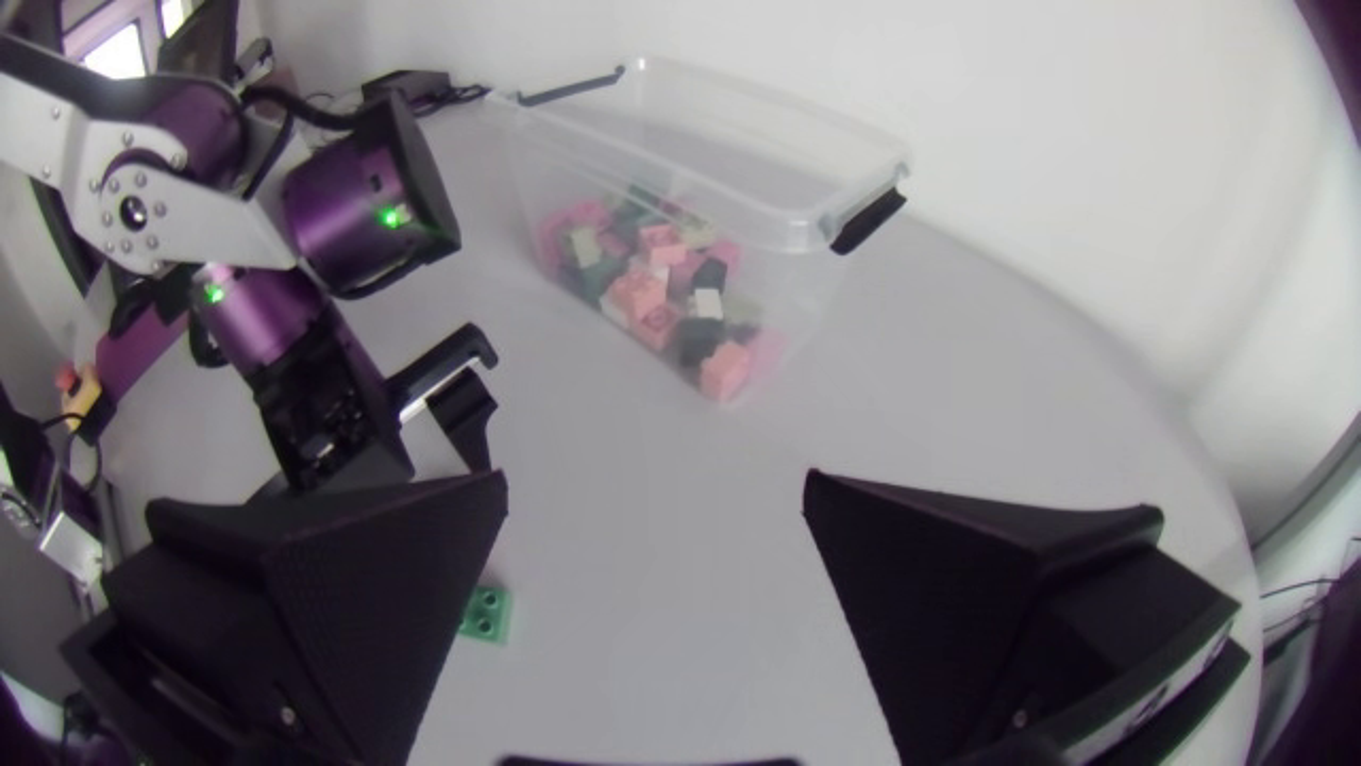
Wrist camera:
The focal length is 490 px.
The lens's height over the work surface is 11.1 inches.
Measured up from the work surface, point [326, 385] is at 5.8 inches.
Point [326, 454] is 5.3 inches above the work surface.
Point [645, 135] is 4.0 inches above the work surface.
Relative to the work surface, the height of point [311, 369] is 5.9 inches.
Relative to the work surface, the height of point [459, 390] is 3.7 inches.
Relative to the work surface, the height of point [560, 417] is 0.0 inches.
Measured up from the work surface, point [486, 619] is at 0.9 inches.
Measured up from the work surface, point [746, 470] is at 0.0 inches.
